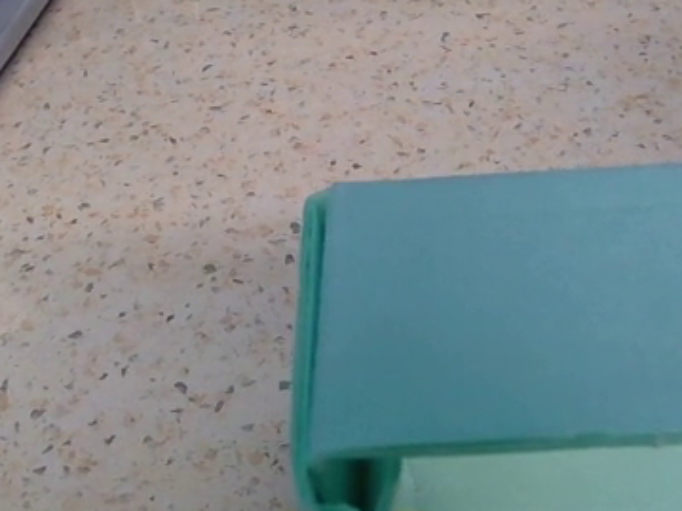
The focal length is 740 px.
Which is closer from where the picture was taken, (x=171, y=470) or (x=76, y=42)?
(x=171, y=470)

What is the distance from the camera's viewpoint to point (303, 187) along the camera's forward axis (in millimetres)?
223

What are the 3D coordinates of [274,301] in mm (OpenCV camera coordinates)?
(-17, 12, 195)

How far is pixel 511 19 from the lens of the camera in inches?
10.66

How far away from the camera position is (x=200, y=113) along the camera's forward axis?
25.3cm

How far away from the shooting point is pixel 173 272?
0.205m

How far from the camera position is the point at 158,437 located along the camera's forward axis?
0.562ft

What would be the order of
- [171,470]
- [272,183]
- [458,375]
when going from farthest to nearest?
1. [272,183]
2. [171,470]
3. [458,375]

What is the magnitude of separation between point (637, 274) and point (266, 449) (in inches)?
4.79

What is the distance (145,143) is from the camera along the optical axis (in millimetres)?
245

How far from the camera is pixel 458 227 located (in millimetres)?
68

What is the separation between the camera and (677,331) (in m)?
0.054

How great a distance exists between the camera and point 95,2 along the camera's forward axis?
1.024ft

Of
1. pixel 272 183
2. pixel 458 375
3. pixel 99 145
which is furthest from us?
pixel 99 145

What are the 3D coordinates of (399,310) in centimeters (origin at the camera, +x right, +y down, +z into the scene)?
(0.5, 0.5, 6.0)

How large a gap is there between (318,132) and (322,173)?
0.020 metres

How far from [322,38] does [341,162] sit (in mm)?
70

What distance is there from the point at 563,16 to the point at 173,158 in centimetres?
14.8

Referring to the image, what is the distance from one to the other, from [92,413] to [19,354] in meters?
0.030

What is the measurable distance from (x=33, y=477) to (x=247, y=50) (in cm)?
17.0

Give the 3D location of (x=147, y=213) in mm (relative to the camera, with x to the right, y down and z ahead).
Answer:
(-58, -12, 223)

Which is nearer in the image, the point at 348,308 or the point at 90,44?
the point at 348,308

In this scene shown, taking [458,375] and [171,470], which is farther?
[171,470]
